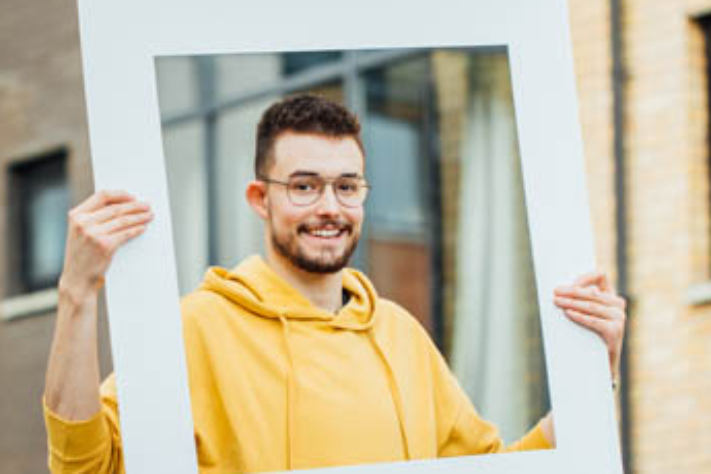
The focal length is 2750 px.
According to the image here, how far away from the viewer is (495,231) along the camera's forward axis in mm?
15035

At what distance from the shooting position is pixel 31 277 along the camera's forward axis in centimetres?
1908

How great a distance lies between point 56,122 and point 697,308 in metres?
5.80

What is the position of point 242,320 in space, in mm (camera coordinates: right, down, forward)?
(-213, 157, 5183)

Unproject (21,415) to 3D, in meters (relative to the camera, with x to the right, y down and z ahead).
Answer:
(-2.27, 1.21, 18.63)

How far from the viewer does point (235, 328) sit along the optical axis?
17.0 feet

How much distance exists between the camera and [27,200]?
19.1 m

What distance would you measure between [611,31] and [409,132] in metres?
1.27

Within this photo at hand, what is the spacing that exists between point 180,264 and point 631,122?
10.3ft

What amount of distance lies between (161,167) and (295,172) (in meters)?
0.27

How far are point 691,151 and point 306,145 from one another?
9517mm

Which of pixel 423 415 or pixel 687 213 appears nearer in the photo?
pixel 423 415

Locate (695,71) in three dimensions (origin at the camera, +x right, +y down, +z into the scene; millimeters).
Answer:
(1769, -865, 14504)

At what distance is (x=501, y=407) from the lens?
569 inches

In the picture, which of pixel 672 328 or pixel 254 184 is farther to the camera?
pixel 672 328

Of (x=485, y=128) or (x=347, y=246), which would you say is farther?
(x=485, y=128)

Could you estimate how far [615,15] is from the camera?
1476cm

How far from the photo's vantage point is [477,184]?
15.1 meters

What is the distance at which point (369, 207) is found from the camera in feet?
49.7

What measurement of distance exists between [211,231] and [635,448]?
10.9 feet

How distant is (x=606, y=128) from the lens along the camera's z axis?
1474 centimetres
